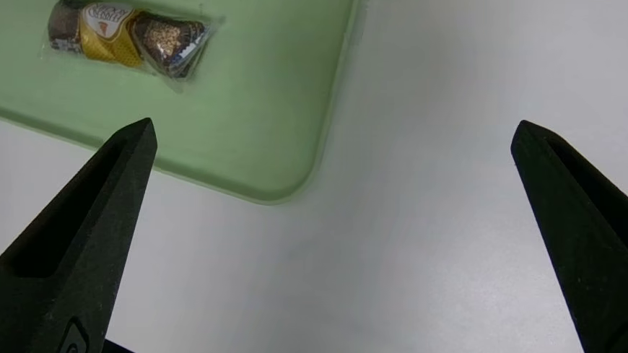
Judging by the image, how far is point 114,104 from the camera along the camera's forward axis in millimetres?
337

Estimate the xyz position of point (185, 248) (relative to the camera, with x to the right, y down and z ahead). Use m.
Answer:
(-0.092, 0.051, 0.330)

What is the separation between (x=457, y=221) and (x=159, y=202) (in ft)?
0.665

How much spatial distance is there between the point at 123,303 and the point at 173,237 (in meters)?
0.070

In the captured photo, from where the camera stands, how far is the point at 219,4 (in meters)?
0.308

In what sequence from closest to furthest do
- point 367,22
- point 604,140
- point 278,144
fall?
point 604,140 < point 367,22 < point 278,144

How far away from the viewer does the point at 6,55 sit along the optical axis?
361mm

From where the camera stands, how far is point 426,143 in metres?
0.280

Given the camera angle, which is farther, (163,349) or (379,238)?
(163,349)

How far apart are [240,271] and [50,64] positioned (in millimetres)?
218

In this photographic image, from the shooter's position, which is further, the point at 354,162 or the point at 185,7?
the point at 185,7

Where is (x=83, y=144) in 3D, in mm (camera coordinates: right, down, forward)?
(-174, -24, 342)

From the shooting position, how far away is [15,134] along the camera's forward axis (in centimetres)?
36.6

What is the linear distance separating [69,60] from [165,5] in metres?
0.092

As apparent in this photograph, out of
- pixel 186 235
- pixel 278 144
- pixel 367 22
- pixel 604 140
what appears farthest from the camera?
pixel 186 235

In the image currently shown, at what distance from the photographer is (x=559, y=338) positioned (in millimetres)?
268

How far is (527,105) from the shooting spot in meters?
0.263

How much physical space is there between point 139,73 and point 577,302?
1.023 feet

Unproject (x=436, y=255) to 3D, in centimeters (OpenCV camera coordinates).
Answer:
(7.2, 4.6, 28.3)

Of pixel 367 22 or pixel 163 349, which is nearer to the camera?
pixel 367 22

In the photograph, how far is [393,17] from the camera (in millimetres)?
279

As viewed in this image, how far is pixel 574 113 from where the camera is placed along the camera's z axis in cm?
25.7

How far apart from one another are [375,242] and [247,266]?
0.089 metres
